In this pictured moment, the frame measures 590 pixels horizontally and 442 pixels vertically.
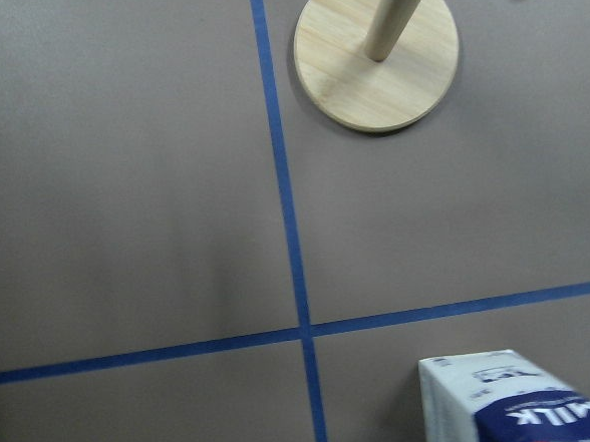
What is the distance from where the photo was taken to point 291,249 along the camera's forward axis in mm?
365

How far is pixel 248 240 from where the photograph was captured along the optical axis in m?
0.36

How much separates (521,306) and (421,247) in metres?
0.09

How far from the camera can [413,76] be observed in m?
0.35

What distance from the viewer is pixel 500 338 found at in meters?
0.36

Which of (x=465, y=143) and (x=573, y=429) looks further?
(x=465, y=143)

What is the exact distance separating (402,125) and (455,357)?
18.3 centimetres

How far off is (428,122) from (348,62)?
0.08 metres

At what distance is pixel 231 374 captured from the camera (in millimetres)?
364

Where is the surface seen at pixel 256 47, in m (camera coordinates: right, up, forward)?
(-0.030, 0.135, 0.366)

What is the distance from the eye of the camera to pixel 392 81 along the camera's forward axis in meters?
0.35

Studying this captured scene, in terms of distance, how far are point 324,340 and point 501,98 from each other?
233mm

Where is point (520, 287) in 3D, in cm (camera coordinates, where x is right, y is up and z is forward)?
(17.6, -5.2, 36.3)

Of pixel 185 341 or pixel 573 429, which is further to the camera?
pixel 185 341

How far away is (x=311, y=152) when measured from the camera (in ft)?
1.20

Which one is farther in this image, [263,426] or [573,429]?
[263,426]

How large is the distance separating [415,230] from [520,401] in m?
0.15

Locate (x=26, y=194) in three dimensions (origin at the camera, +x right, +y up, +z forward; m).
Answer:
(-0.210, 0.020, 0.366)

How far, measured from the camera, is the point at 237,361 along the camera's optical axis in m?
0.36

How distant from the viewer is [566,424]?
22.7 centimetres

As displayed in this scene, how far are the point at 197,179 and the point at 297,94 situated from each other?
103 mm
